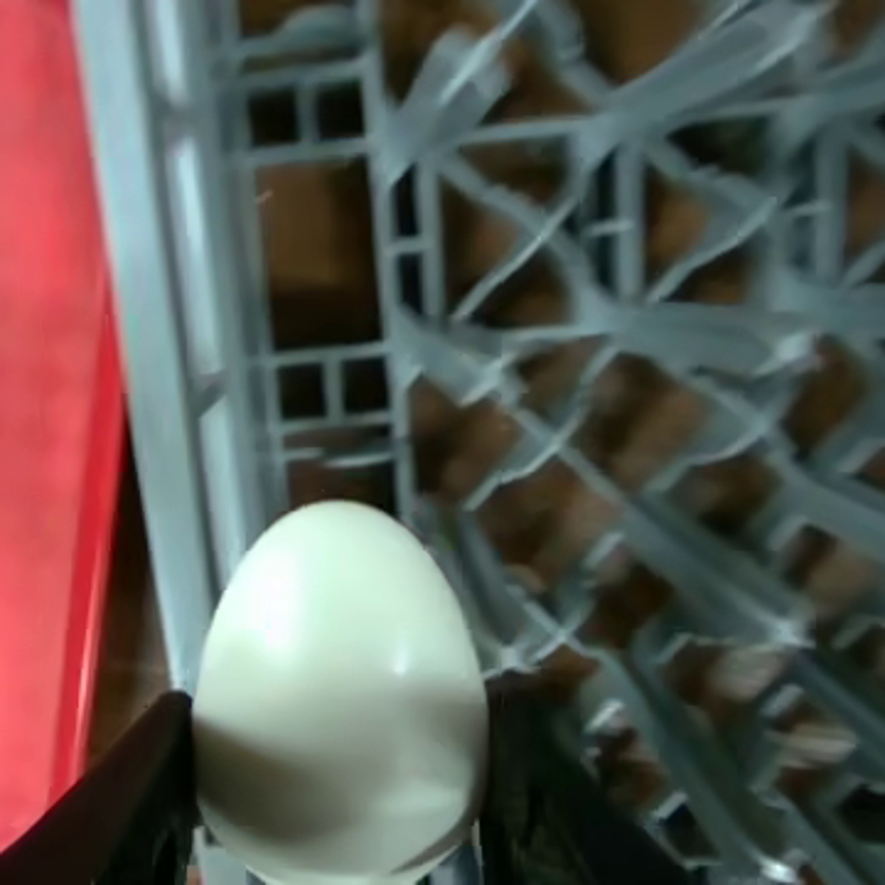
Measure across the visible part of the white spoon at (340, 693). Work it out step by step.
True size ≈ 3.3 cm
Endpoints: (197, 693), (483, 693)
Apparent size = 483 - 197 = 286 px
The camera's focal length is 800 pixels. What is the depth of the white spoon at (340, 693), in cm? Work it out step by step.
Distance = focal length × true size / apparent size = 800 × 3.3 / 286 = 9.2 cm
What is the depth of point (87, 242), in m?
0.221
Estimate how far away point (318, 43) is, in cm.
20.1
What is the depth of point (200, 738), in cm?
9.1
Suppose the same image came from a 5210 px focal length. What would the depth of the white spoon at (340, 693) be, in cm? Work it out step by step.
Distance = focal length × true size / apparent size = 5210 × 3.3 / 286 = 60.1 cm
